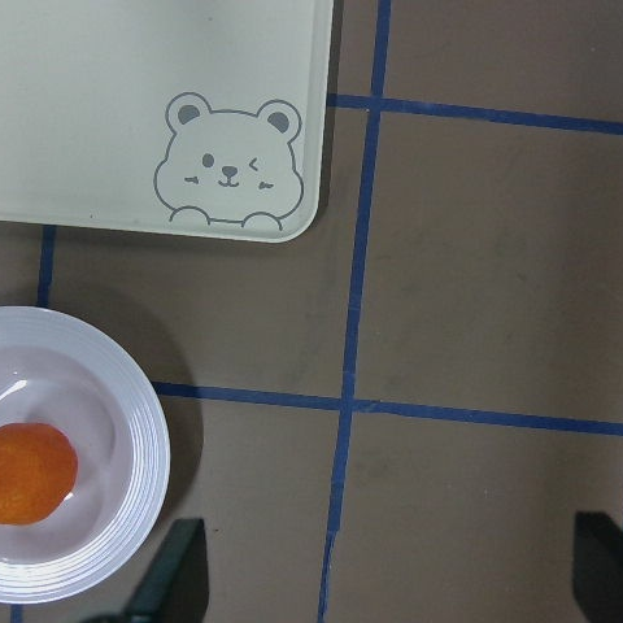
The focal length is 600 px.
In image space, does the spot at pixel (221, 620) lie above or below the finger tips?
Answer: In the image, the spot at pixel (221, 620) is below the finger tips.
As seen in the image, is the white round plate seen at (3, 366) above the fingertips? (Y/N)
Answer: Y.
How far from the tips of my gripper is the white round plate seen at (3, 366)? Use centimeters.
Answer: About 40.3 cm straight-line.
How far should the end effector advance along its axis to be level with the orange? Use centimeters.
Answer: Roughly 24.3 cm ahead of the tips.
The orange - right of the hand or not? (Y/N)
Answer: N.
